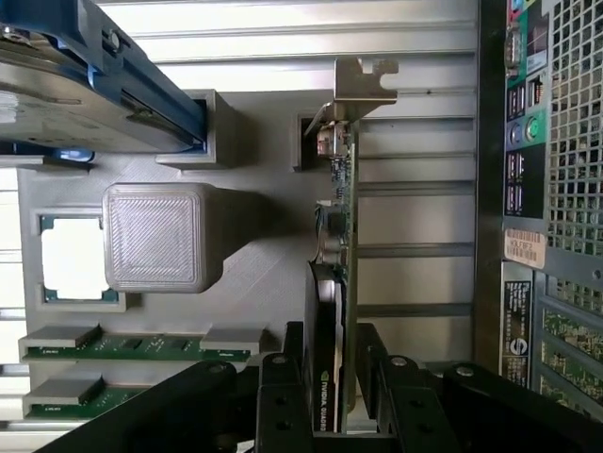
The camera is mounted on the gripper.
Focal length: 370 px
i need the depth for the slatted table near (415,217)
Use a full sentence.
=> Seen from the camera, the slatted table near (415,217) lies at a depth of 23.8cm.
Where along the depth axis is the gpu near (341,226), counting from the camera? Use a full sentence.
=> The gpu near (341,226) lies at roughly 16.1cm from the camera.
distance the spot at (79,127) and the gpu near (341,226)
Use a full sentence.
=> A straight line from the spot at (79,127) to the gpu near (341,226) would be 12.2cm long.
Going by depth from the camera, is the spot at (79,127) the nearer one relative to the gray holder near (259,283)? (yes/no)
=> yes
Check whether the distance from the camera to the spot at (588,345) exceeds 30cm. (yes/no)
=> no
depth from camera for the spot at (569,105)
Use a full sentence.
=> Along the camera's viewing axis, the spot at (569,105) is 16.0cm out.
